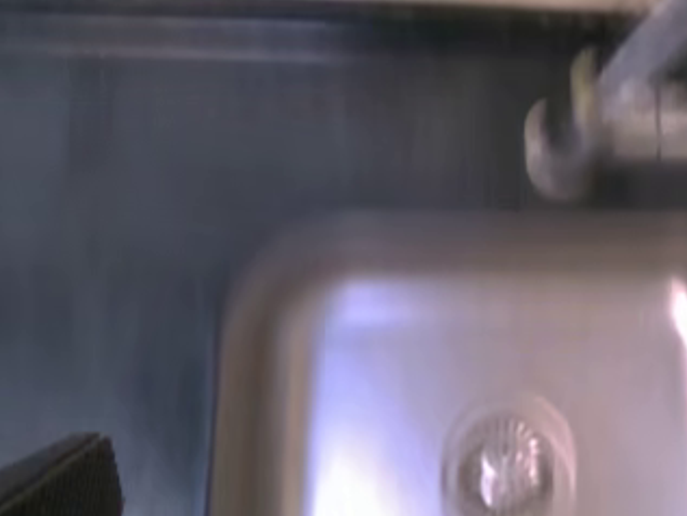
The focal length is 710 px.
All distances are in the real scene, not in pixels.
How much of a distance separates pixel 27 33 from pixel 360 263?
0.841 feet

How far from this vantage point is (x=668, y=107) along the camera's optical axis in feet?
1.345

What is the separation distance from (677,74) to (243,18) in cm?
28.3

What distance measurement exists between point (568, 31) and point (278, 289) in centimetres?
26.7

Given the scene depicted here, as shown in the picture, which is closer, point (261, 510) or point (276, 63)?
point (261, 510)

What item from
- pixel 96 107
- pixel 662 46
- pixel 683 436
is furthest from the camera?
pixel 96 107

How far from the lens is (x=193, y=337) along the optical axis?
45.2cm

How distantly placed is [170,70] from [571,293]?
0.300 metres

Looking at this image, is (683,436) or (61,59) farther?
(61,59)

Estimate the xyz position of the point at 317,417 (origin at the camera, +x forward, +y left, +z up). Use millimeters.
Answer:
(451, 14, -98)

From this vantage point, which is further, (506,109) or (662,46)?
(506,109)

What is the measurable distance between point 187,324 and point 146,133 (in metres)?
0.124

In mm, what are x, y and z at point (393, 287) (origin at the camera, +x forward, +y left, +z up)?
(463, -34, -19)

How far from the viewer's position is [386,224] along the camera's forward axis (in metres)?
0.465

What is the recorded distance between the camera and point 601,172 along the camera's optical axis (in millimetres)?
466

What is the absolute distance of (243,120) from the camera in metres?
0.472

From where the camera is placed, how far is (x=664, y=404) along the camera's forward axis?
0.444 metres

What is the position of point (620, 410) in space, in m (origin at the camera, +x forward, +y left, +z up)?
(0.445, -0.182, -0.101)

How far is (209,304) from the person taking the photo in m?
0.455

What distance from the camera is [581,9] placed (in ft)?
1.517

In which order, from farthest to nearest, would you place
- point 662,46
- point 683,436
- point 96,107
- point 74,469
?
point 96,107
point 683,436
point 662,46
point 74,469

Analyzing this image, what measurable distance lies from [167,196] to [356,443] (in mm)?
194

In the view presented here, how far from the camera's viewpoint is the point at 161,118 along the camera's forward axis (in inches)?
18.64
